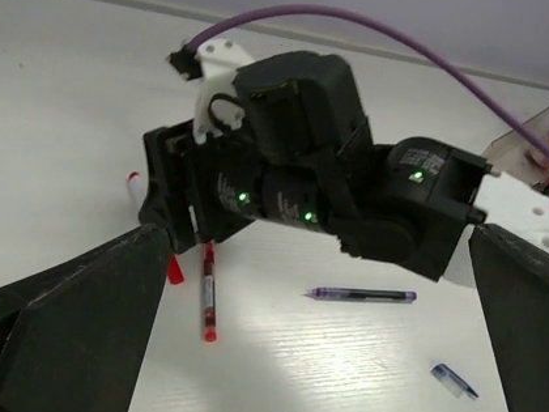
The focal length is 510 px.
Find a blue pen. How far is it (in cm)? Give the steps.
Pixel: (441, 372)
Edges: (435, 367), (472, 398)
Span in pixels = √((472 - 435)² + (398 - 367)²) = 48 px
Real span ≈ 4.7 cm
Depth = focal length × real span / span in pixels = 510 × 4.7 / 48 = 49.9 cm
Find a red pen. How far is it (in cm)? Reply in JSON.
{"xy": [208, 294], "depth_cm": 44.8}
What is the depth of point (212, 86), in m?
0.359
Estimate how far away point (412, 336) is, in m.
0.509
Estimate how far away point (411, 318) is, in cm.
52.2
